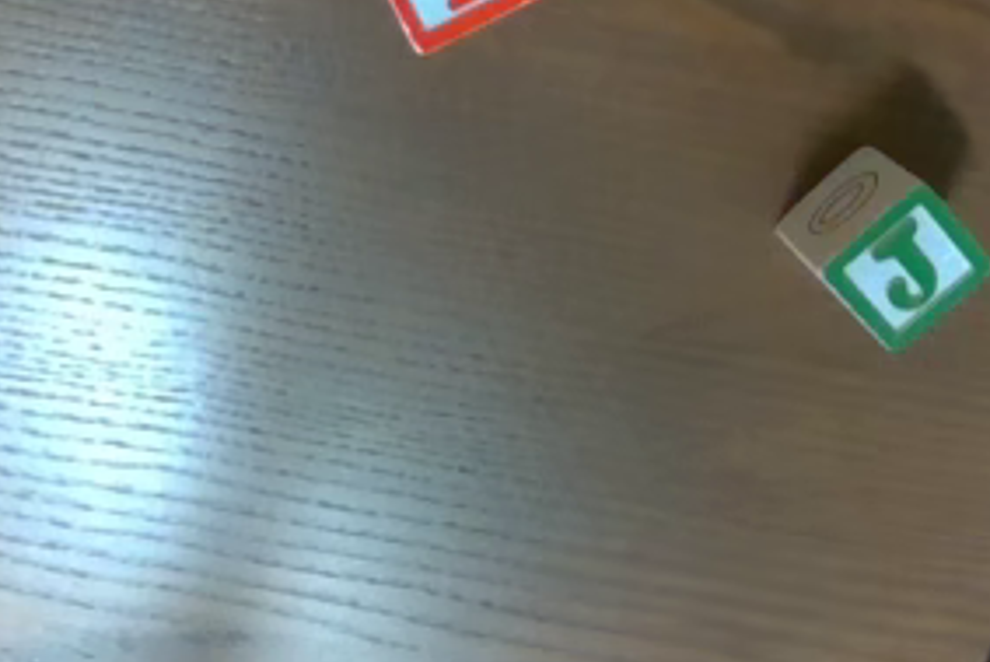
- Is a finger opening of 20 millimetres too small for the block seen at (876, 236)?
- yes
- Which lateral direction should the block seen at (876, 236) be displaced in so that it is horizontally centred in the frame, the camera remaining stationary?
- left
